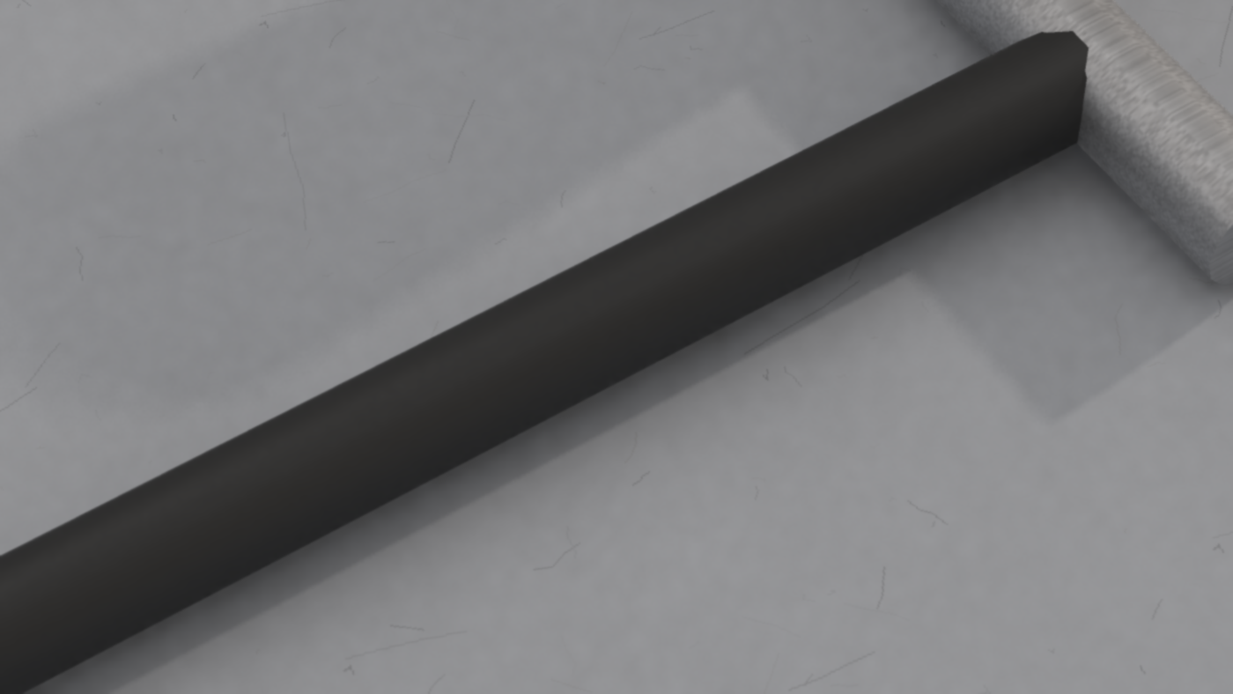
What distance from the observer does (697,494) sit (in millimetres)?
632

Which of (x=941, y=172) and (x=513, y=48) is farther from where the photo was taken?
(x=513, y=48)

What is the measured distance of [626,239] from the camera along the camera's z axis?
2.123ft

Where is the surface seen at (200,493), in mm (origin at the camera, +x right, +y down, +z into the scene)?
(-78, 27, 601)

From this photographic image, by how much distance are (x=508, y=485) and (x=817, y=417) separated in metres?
0.064

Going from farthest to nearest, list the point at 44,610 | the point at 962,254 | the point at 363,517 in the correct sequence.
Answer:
the point at 962,254
the point at 363,517
the point at 44,610

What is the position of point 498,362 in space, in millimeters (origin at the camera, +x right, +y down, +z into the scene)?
(-23, 3, 621)

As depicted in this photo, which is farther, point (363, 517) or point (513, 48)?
point (513, 48)

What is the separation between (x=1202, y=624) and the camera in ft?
2.010

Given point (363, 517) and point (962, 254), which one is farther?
point (962, 254)

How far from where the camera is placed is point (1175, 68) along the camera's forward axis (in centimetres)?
66.7

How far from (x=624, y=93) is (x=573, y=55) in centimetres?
1.6

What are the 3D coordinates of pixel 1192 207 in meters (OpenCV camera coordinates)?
(0.117, -0.028, 0.650)

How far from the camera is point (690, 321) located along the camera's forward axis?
0.637 meters

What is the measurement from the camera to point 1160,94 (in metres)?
0.661

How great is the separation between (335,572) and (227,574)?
0.025m

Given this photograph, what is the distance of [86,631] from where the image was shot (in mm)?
592

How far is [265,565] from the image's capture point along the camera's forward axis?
61.2 centimetres

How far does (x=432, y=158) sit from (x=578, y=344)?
78 mm

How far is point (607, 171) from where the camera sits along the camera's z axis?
2.241 feet

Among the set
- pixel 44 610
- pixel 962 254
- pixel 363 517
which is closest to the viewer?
pixel 44 610

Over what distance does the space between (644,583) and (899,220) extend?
0.096 metres

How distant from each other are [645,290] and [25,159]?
14.5 cm
